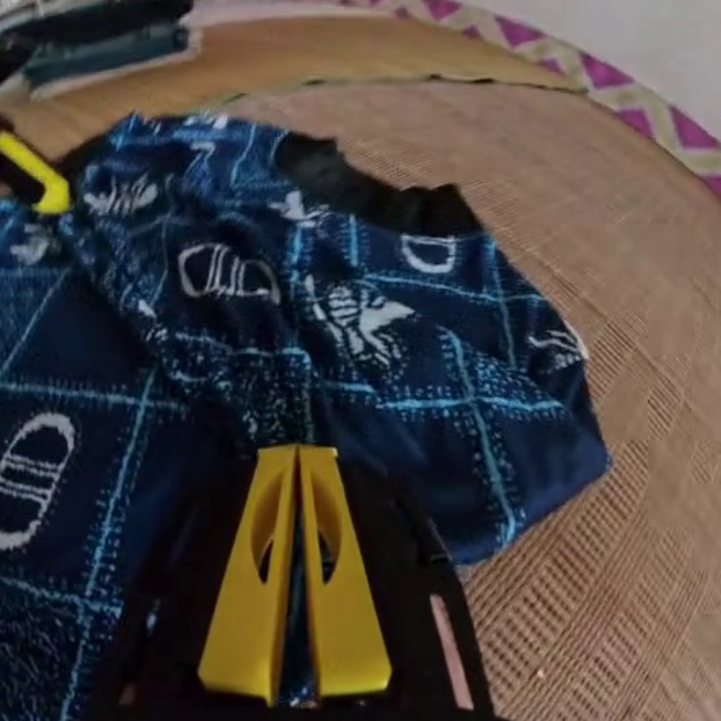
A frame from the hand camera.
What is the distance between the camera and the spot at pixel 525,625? Around 8.1 inches.
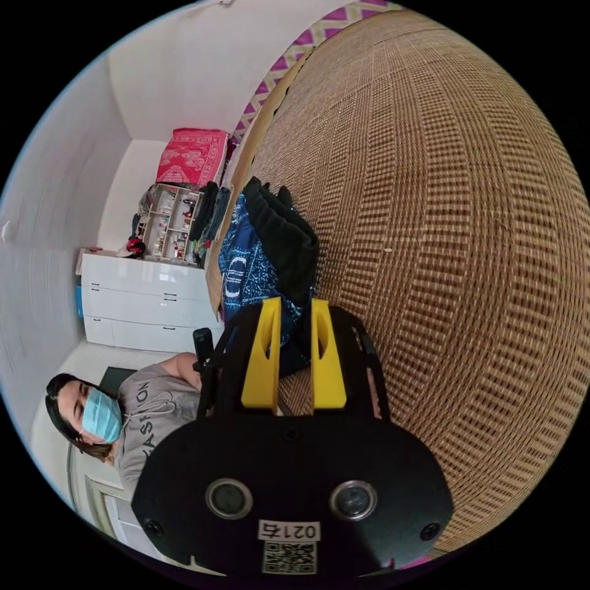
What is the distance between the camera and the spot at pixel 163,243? Around 117.1 inches.
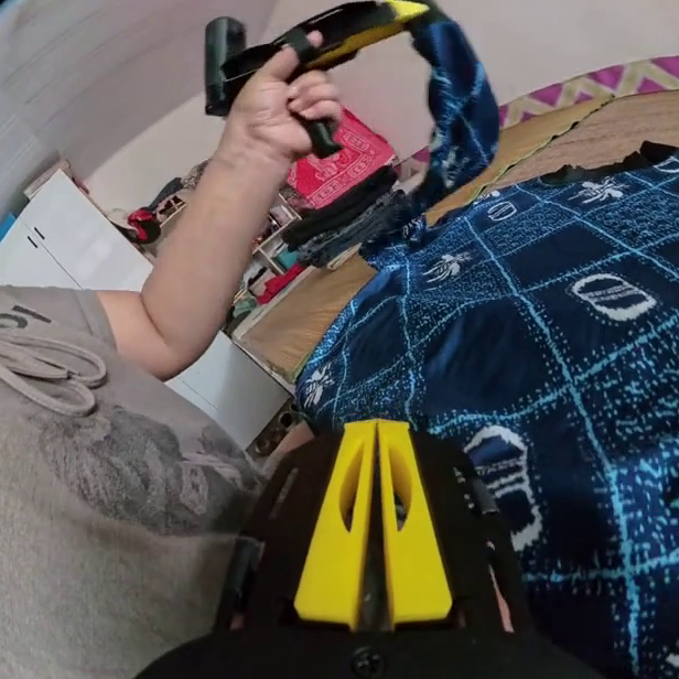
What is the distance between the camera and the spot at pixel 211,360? Around 120.8 inches.
